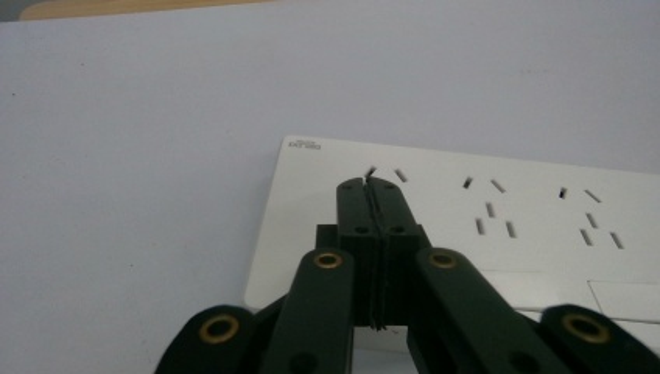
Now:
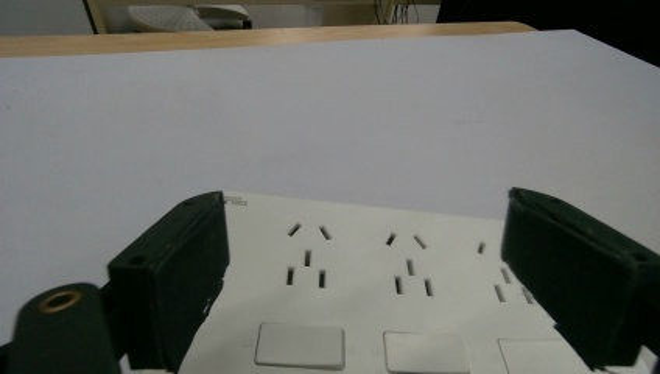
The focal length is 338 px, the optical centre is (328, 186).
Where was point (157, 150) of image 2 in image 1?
[222, 101]
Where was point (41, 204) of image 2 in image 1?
[124, 152]
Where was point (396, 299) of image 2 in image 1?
[478, 240]
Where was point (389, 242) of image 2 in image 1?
[466, 185]
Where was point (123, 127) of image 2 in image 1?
[187, 80]
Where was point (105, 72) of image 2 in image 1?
[162, 28]
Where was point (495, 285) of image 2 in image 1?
[581, 230]
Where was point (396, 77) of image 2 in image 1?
[452, 26]
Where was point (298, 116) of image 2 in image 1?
[355, 67]
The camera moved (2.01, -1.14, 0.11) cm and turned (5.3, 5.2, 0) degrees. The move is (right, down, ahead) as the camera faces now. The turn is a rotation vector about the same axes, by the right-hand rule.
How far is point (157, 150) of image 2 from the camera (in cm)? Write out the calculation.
Match in image 1: (222, 101)
Lens distortion: small
Corrected for the turn = (222, 101) rotated by (-5.3, -5.2, 0) degrees = (190, 131)
Parallax in x = 190 − 157 = 33 px
Pixels from centre = 190 − 328 = -138 px
Depth = (focal length × move right − pixels from centre × move ahead) / parallax = (338 × 2.01 − (-138) × 0.11) / 33 = (679.38 − (-15.18)) / 33 = 694.56 / 33 = 21.0 cm
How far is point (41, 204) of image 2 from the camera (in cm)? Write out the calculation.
Match in image 1: (124, 152)
Lens distortion: small
Corrected for the turn = (124, 152) rotated by (-5.3, -5.2, 0) degrees = (81, 182)
Parallax in x = 81 − 41 = 40 px
Pixels from centre = 81 − 328 = -247 px
Depth = (focal length × move right − pixels from centre × move ahead) / parallax = (338 × 2.01 − (-247) × 0.11) / 40 = (679.38 − (-27.17)) / 40 = 706.55 / 40 = 17.7 cm
